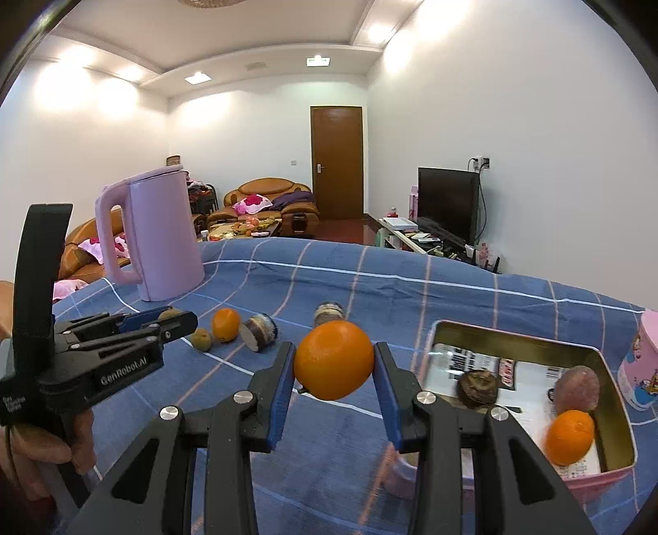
The 3D distance between the spot at 269,229 and the spot at 245,349 comes to 78 in.
The spot at 167,256 sits 14 in from the camera.
The spot at 397,237 and the spot at 508,176 are 42 in apart.
The camera is separated from the spot at 314,473 by 5 in.
For the spot at 269,229 versus the spot at 508,176, the deeper object is the spot at 269,229.
The spot at 245,349 lies at roughly 10 in from the camera.
